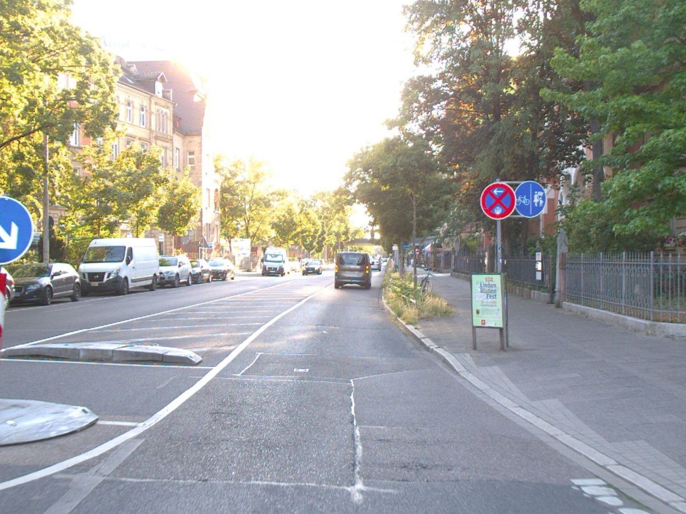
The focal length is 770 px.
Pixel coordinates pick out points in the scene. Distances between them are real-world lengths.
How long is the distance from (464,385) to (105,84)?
2094cm

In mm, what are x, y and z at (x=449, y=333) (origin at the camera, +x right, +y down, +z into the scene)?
(2328, 1593, 16775)

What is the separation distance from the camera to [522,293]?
27312 millimetres

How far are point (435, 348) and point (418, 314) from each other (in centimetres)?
573

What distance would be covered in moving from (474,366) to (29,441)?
7266 mm

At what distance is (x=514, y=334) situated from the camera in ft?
51.1

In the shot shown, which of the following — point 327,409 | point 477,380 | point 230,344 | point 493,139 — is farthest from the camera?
point 493,139

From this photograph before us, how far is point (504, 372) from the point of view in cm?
1132

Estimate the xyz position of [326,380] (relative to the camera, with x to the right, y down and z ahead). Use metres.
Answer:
(-0.24, 1.67, 10.84)

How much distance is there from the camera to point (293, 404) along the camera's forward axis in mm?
8910

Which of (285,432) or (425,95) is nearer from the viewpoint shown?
(285,432)

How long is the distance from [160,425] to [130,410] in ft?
3.14

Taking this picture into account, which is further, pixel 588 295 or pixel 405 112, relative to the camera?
pixel 405 112

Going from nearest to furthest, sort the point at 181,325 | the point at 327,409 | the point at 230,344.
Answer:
the point at 327,409, the point at 230,344, the point at 181,325

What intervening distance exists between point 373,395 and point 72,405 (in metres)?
3.57

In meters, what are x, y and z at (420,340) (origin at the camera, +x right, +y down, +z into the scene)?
(1.60, 1.66, 15.87)

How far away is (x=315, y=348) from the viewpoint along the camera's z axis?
14.2m

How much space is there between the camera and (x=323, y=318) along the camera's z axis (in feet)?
71.6

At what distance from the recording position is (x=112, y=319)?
20207 millimetres

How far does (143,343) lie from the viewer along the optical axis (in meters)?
14.3

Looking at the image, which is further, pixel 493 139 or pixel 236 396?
pixel 493 139

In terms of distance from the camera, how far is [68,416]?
704 cm

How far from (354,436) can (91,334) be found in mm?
10189
